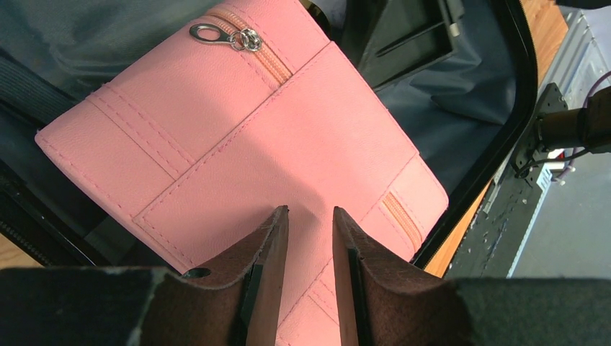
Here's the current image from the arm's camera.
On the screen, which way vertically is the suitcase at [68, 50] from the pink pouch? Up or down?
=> up
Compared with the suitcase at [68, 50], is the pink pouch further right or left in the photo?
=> right
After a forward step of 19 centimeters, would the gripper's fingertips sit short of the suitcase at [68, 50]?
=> no
